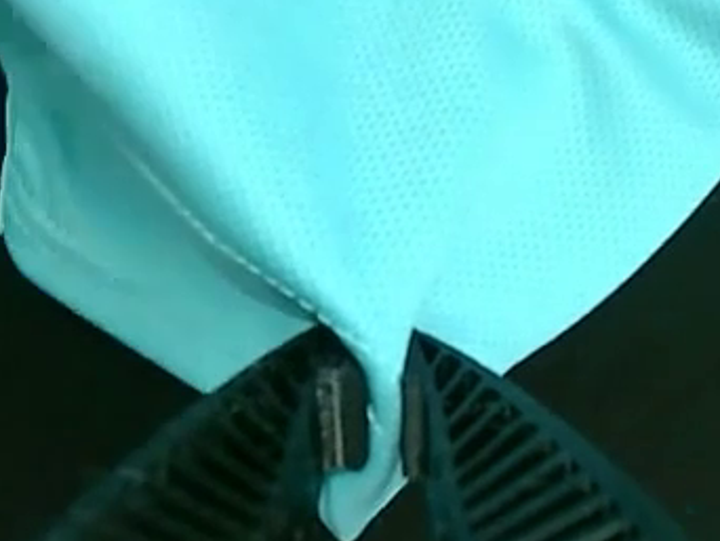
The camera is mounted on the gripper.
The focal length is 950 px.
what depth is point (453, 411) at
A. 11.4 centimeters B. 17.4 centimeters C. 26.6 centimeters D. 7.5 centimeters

A. 11.4 centimeters

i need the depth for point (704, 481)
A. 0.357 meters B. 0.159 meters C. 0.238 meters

C. 0.238 meters

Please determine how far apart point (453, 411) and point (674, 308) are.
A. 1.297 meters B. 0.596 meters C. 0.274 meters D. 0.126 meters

D. 0.126 meters

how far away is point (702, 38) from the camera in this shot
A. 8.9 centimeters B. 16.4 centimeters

B. 16.4 centimeters

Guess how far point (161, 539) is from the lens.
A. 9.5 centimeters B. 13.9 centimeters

A. 9.5 centimeters

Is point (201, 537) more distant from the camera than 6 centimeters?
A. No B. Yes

B. Yes

